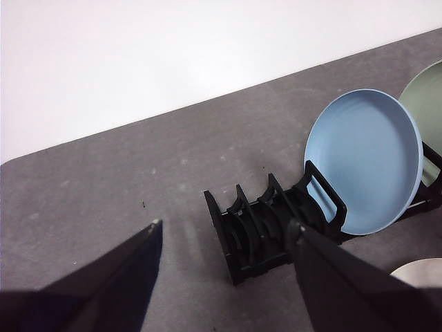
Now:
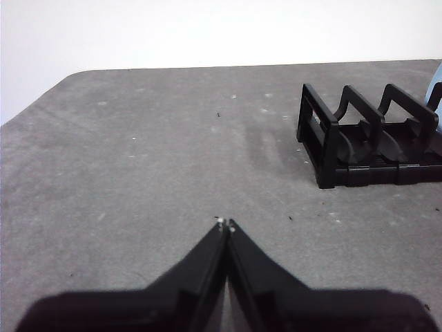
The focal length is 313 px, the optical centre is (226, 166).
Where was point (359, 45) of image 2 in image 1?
[255, 70]
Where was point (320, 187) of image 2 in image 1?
[233, 284]
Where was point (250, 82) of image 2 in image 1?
[165, 144]
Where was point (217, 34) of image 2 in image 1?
[121, 97]
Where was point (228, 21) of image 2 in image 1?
[128, 83]
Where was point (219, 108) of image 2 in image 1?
[143, 194]
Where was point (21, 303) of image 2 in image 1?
out of view
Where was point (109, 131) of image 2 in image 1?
[51, 258]
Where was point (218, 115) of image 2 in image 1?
[143, 205]
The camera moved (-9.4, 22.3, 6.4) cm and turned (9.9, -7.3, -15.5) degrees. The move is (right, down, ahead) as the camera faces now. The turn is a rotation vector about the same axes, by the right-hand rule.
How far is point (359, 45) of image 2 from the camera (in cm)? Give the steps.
Match in image 1: (255, 70)
Lens distortion: small
Corrected for the turn = (255, 70) rotated by (-9.9, 7.3, 15.5) degrees = (311, 141)
Parallax in y = 141 - 45 = 96 px
Pixels from centre = 141 - 166 = -25 px
Depth = (focal length · move down - pixels from centre · move ahead) / parallax = (313 · 22.3 - (-25) · 6.4) / 96 = (6979.9 - (-160)) / 96 = 7139.9 / 96 = 74.4 cm
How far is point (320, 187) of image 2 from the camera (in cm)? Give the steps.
Match in image 1: (233, 284)
Lens distortion: small
Corrected for the turn = (233, 284) rotated by (-9.9, 7.3, 15.5) degrees = (233, 354)
Parallax in y = 354 - 187 = 167 px
Pixels from centre = 354 - 166 = 188 px
Depth = (focal length · move down - pixels from centre · move ahead) / parallax = (313 · 22.3 - 188 · 6.4) / 167 = (6979.9 - 1203.2) / 167 = 5776.7 / 167 = 34.6 cm
